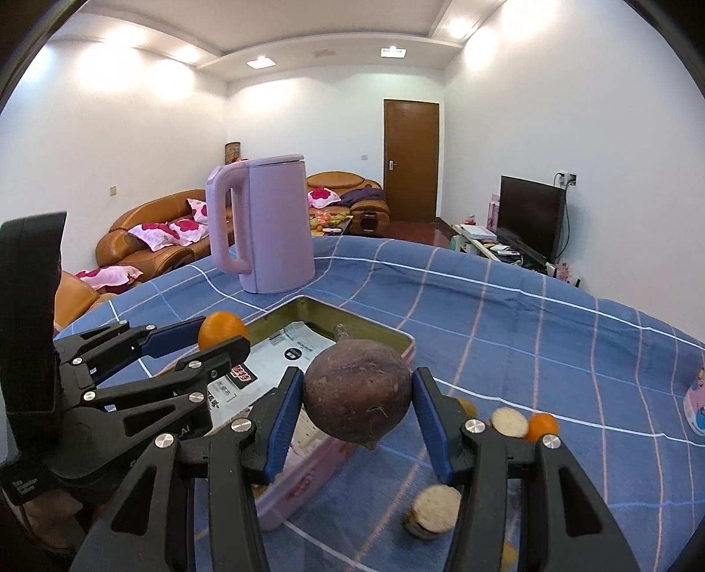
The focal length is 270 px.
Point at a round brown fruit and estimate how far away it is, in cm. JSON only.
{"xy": [358, 390], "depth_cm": 9.7}
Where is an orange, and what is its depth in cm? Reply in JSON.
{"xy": [220, 329], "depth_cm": 16.1}
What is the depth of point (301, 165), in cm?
37.1
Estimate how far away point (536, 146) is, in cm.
137.2
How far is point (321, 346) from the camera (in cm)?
29.5
